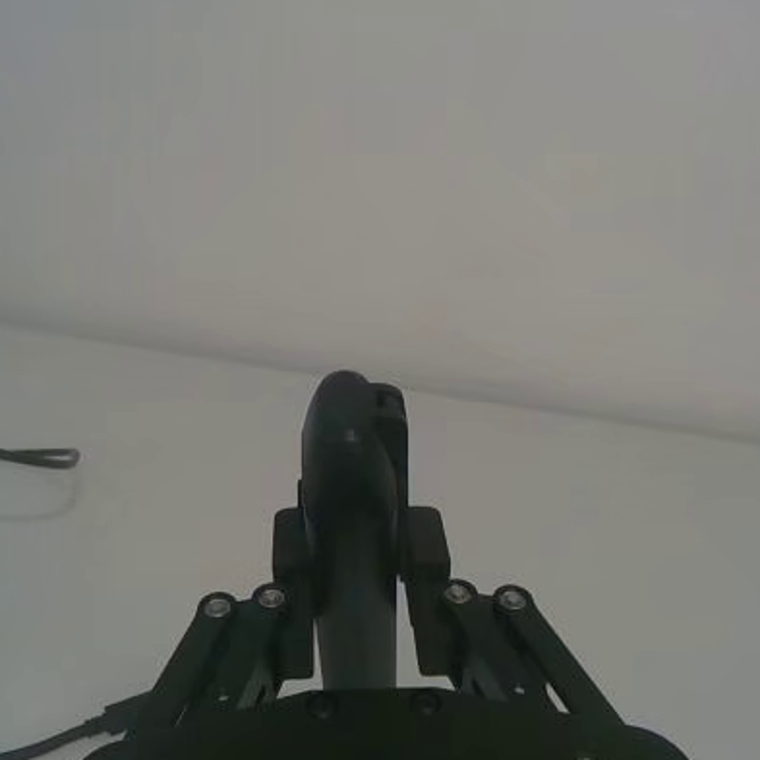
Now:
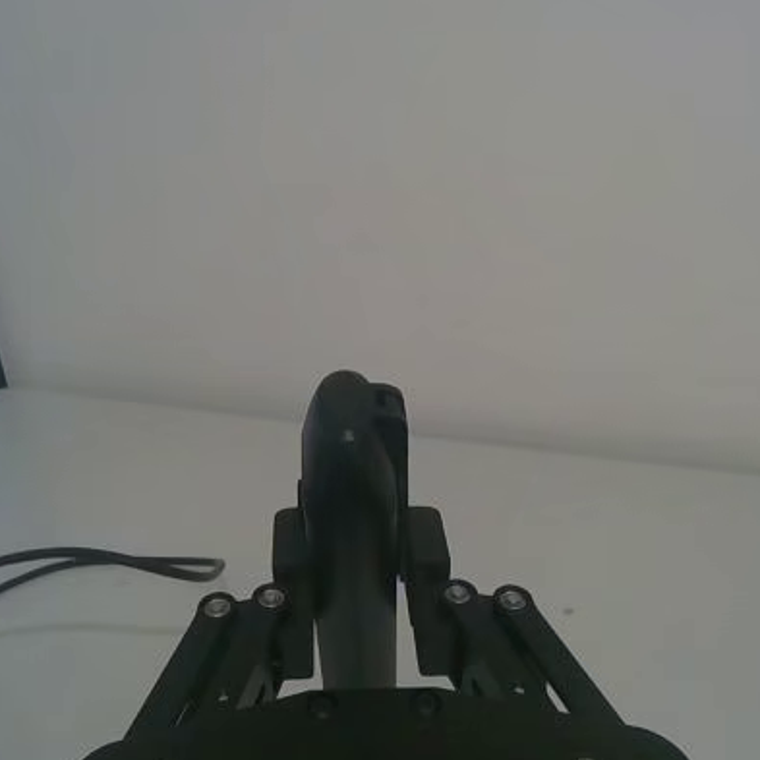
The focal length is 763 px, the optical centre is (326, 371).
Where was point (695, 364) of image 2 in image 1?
[531, 307]
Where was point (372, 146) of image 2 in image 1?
[239, 66]
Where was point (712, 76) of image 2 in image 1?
[562, 30]
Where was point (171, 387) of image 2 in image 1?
[23, 304]
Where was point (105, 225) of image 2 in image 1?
out of view
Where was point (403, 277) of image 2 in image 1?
[264, 204]
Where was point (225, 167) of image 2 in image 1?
[87, 74]
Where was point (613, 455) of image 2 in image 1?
[454, 390]
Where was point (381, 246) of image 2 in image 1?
[244, 171]
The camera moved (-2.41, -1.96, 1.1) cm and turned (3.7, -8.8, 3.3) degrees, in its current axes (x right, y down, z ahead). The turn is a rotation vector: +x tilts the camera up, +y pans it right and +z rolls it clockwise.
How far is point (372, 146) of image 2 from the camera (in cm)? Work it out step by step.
Match in image 1: (239, 66)
Lens distortion: small
Without the rotation = (239, 66) rotated by (-3.7, 8.8, -3.3) degrees = (342, 126)
Shift in x = 342 − 372 = -30 px
Pixels from centre = 342 − 326 = 16 px
Depth = (focal length × move right − pixels from centre × move ahead) / shift = (763 × (-2.41) − 16 × 1.1) / (-30) = (-1838.83 − 17.6) / (-30) = -1856.43 / (-30) = 61.9 cm
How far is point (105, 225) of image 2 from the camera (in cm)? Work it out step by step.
Match in image 1: out of view, so can't triangulate
Estimated depth ≈ 75.8 cm
